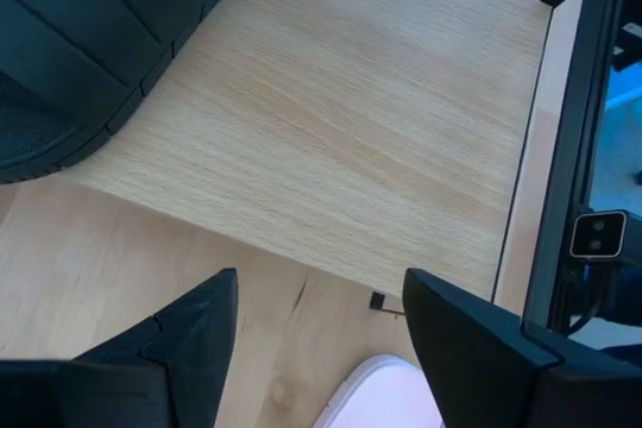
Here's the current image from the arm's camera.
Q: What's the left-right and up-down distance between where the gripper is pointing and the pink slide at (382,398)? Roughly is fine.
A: 8 cm right and 20 cm down.
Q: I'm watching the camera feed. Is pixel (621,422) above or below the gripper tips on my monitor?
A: In the 2D image, pixel (621,422) is below the gripper tips.
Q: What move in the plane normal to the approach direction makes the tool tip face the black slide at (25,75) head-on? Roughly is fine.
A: Slide 10 cm left and 6 cm up.
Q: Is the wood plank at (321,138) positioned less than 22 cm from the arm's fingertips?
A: Yes.
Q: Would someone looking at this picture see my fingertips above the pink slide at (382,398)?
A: Yes.
